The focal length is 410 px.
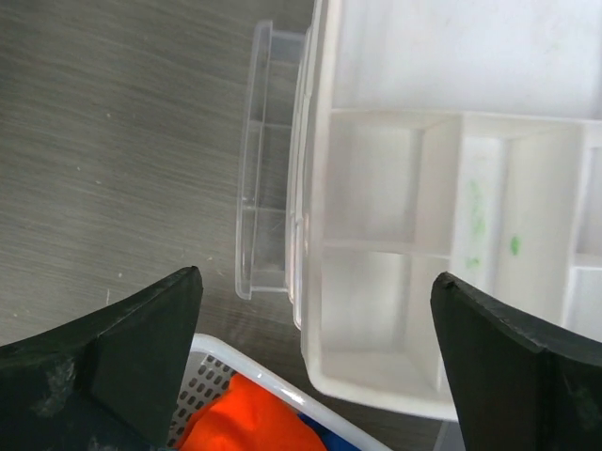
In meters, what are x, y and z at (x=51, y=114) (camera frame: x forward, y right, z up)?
(0.388, -0.231, 0.103)

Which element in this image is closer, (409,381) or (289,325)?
(409,381)

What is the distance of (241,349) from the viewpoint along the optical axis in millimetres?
419

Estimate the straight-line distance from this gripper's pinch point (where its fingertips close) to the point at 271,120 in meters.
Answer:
0.28

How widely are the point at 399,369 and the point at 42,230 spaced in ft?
1.18

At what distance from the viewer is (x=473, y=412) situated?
0.11m

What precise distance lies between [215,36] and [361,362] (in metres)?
0.34

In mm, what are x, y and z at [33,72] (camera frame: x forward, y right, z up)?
(384, -244, 140)

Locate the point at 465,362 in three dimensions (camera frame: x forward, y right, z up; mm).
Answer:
(112, 47, -39)

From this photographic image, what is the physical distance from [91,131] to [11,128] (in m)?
0.07

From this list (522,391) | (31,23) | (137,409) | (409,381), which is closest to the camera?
(522,391)

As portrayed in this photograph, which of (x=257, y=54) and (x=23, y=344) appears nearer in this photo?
(x=23, y=344)

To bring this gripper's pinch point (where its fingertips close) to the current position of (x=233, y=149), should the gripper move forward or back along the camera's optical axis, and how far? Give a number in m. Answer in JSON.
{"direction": "forward", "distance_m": 0.255}

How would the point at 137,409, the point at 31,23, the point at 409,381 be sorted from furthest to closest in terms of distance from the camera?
the point at 31,23
the point at 409,381
the point at 137,409

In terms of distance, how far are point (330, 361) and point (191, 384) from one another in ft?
0.86

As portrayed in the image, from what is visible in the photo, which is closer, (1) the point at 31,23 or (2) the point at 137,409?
(2) the point at 137,409

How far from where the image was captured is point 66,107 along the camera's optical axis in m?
0.39

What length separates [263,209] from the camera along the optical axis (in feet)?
1.34

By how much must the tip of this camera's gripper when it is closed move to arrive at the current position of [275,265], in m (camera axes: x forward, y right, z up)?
(0.265, -0.030, -0.021)

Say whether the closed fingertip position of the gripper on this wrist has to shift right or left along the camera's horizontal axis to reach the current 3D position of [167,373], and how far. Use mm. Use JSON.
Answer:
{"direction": "left", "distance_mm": 44}

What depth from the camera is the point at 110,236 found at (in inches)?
15.76

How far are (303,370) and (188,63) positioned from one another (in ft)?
1.07

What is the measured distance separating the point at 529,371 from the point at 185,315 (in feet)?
0.33

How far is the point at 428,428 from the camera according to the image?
0.44m

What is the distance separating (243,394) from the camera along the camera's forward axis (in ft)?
1.11

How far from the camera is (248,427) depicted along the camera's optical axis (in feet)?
1.07

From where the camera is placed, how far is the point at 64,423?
0.07m
